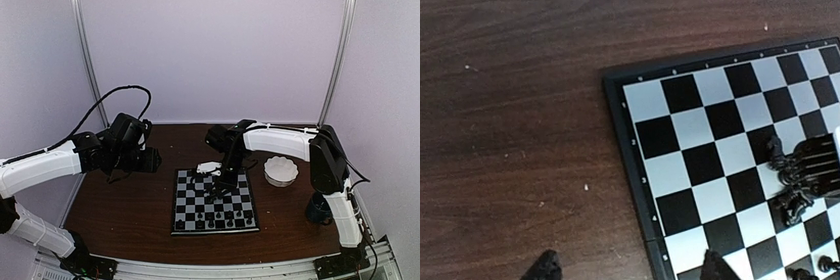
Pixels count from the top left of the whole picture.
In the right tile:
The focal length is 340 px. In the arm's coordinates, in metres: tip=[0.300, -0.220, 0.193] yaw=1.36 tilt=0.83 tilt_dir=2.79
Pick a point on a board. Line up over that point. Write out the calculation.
Board: pixel (704, 162)
Spot straight below the gripper: (598, 240)
Offset right in the picture ≈ 0.084 m
Offset up in the picture ≈ 0.064 m
Picture right, in the arm's axes = (cos(yaw), sin(yaw)) = (cos(1.36), sin(1.36)) = (0.209, 0.978)
Picture up, in the arm's axes = (-sin(yaw), cos(yaw)) = (-0.978, 0.209)
Move = offset right · picture right + offset up · picture up = 0.084 · (0.209, 0.978) + 0.064 · (-0.978, 0.209) = (-0.045, 0.096) m
New position = tip + move = (0.300, -0.220) + (-0.045, 0.096) = (0.255, -0.124) m
Distance to move = √((-0.045)² + 0.096²) = 0.106 m
Lined up before the move (within 0.02 m)? 0.106 ≥ 0.02, so no
